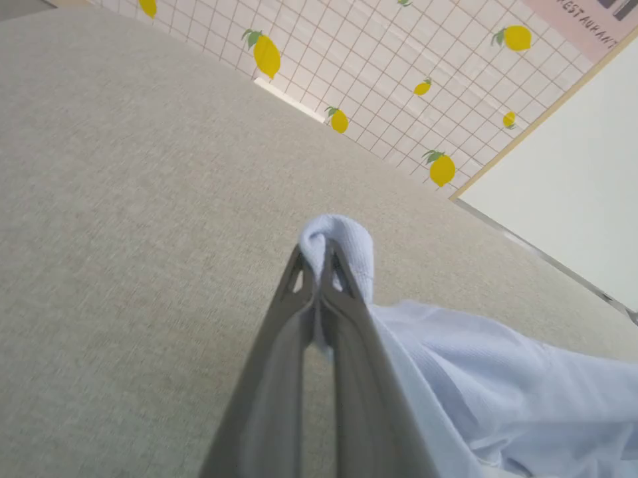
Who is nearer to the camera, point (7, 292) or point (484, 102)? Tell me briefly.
Point (7, 292) sits closer.
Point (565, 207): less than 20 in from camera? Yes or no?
no
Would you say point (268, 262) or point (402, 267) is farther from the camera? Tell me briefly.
Point (402, 267), by depth.
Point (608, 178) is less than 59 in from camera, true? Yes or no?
yes
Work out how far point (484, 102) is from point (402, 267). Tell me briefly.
That's roughly 29.0 in.
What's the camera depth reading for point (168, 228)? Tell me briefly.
About 8.3 in from the camera.
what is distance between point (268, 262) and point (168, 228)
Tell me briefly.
The distance is about 2.8 in.
